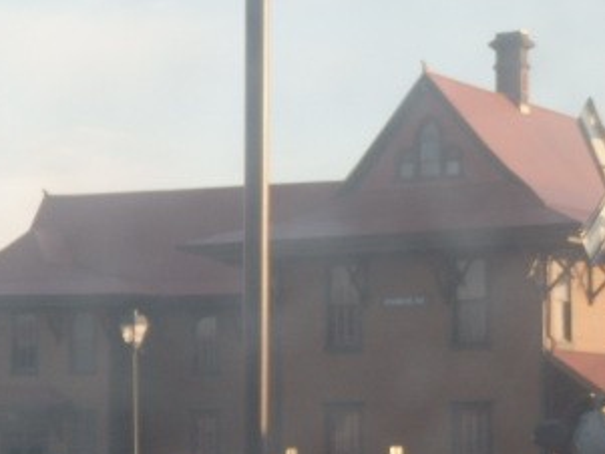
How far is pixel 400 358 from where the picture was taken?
4270 cm

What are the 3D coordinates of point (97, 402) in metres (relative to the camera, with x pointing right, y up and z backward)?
(-6.54, -5.62, -57.07)

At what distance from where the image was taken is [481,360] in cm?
4133

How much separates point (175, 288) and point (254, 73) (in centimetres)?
4804

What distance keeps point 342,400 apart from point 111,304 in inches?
596

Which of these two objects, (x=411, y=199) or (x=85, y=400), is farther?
(x=85, y=400)

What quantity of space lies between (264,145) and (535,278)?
31.9 meters

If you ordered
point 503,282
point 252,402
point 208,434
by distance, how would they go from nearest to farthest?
1. point 252,402
2. point 503,282
3. point 208,434

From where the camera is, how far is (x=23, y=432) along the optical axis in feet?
188

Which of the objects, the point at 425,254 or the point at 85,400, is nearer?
the point at 425,254

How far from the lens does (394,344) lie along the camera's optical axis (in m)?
42.8

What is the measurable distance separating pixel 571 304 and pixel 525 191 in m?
2.85

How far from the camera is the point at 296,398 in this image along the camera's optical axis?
44.1 m

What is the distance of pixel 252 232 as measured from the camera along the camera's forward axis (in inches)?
359

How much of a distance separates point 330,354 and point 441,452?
12.6ft

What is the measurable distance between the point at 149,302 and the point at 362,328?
15012mm

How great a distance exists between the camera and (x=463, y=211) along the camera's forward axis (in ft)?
137

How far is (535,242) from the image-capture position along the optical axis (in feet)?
132

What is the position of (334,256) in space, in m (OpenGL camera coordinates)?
(0.78, -0.71, -43.38)

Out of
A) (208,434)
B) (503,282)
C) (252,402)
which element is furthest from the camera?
(208,434)

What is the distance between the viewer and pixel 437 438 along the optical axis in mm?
42034

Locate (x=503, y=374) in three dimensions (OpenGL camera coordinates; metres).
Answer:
(4.64, -3.41, -40.85)

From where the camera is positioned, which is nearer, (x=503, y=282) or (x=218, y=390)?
(x=503, y=282)
